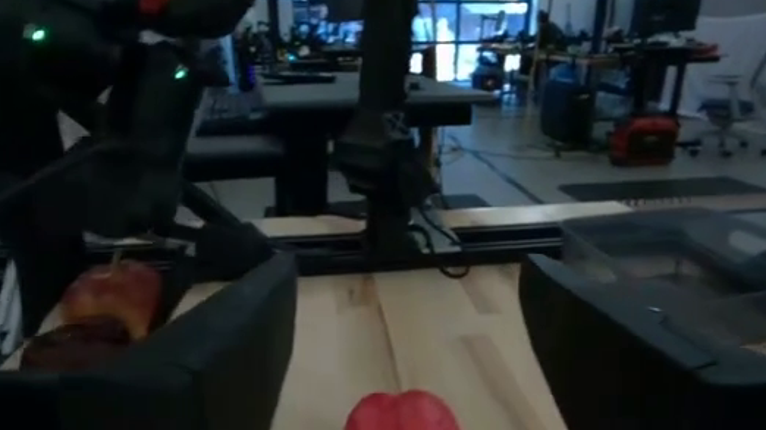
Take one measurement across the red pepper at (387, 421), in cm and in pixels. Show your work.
Physical size ≈ 6.0 cm
Opposite edges: (347, 421), (457, 421)
Size in the image = 457 − 347 = 110 px
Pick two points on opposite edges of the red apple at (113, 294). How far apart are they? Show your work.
Physical size ≈ 6.8 cm
Opposite edges: (70, 285), (158, 305)
Size in the image = √((158 − 70)² + (305 − 285)²) = 90 px
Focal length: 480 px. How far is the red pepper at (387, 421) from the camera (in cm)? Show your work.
Distance from the camera = focal length × physical size ÷ size in the image = 480 × 6.0 ÷ 110 = 26.2 cm
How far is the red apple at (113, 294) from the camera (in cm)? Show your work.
Distance from the camera = focal length × physical size ÷ size in the image = 480 × 6.8 ÷ 90 = 36.3 cm
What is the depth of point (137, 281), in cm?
37.8
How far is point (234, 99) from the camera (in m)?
1.106
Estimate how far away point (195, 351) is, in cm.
6.3
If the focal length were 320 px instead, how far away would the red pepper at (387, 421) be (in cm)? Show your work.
Distance from the camera = focal length × physical size ÷ size in the image = 320 × 6.0 ÷ 110 = 17.5 cm
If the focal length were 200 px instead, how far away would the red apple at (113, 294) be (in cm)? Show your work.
Distance from the camera = focal length × physical size ÷ size in the image = 200 × 6.8 ÷ 90 = 15.1 cm
